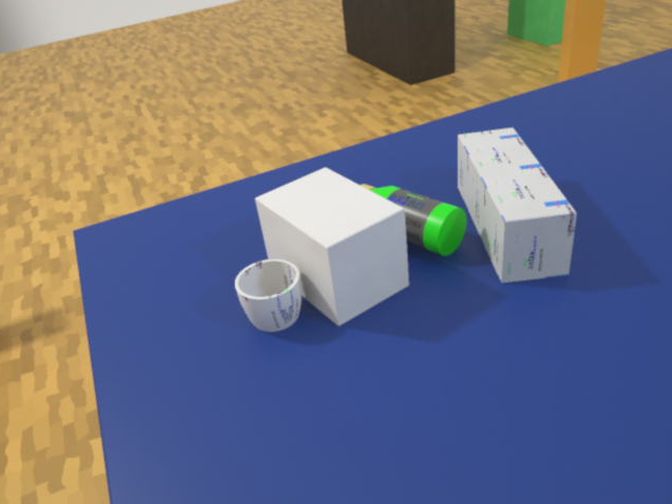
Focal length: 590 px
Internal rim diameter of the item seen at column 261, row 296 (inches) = 2 inches
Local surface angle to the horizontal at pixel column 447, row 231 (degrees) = 90 degrees
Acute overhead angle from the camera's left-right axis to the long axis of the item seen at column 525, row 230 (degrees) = 87 degrees
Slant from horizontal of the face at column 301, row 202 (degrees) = 0 degrees
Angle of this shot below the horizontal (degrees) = 34 degrees
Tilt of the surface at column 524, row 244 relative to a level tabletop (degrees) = 90 degrees
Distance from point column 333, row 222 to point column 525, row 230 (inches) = 6 inches
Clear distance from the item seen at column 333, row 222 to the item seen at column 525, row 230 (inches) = 3 inches
